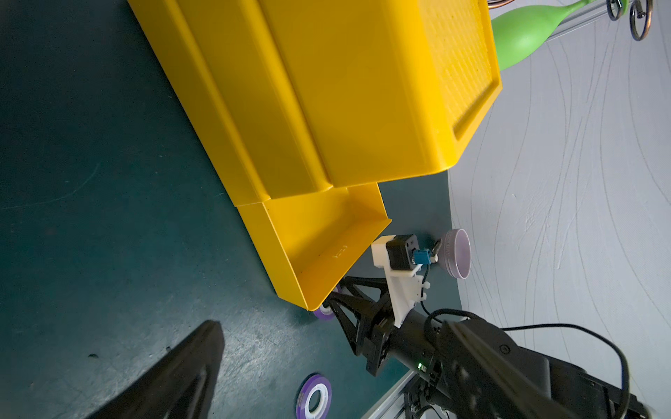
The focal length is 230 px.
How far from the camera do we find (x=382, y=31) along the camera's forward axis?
0.088 metres

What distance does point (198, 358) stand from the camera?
3.16 inches

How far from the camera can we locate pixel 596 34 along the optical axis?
0.529 m

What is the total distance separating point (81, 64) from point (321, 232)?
0.272 meters

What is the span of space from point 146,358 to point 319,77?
0.795 ft

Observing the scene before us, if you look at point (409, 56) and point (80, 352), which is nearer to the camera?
point (409, 56)

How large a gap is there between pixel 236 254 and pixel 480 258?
0.723 metres

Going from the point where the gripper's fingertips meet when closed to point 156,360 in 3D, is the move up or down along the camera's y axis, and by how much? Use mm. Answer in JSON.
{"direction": "down", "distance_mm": 73}

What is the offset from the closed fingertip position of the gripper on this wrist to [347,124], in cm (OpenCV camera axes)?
(0.7, -8.7, 2.2)

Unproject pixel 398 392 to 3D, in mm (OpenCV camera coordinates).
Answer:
(120, 330, 435)

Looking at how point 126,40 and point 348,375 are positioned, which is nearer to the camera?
point 126,40

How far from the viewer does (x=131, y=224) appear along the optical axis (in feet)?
0.629

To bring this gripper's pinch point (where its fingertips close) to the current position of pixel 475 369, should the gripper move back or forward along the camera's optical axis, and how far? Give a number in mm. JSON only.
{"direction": "back", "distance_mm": 20}

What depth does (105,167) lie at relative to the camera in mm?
183

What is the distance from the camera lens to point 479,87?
164mm

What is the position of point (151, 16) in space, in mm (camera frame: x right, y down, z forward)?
(-144, -138, 184)

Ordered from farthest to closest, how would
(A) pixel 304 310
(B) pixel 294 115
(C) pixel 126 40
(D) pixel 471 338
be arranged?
(A) pixel 304 310
(C) pixel 126 40
(B) pixel 294 115
(D) pixel 471 338

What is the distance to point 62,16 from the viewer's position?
0.173 meters

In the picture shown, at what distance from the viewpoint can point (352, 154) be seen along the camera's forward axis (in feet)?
0.409

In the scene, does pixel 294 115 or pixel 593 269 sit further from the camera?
pixel 593 269

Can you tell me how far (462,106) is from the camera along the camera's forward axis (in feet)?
0.429

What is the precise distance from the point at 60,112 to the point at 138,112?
4.5 centimetres

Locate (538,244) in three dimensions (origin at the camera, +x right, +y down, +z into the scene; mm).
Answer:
(540, 101, 615)

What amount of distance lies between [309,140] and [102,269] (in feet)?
0.607

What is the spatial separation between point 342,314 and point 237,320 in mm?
130

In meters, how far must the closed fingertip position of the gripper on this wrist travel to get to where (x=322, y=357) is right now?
0.269

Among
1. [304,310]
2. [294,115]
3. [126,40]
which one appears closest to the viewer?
[294,115]
